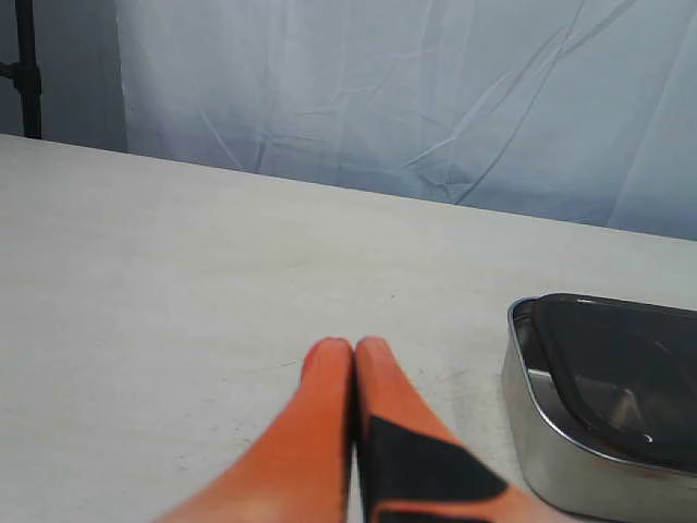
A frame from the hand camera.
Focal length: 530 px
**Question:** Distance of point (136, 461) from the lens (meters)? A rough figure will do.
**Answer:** roughly 0.31 meters

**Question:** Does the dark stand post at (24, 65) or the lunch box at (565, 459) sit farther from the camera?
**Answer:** the dark stand post

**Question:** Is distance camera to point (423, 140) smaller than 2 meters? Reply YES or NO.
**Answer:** YES

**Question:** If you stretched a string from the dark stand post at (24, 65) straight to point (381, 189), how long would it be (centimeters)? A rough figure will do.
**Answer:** roughly 56 centimeters

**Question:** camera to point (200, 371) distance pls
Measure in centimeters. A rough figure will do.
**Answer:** roughly 38 centimeters

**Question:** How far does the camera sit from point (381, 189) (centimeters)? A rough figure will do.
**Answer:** roughly 77 centimeters

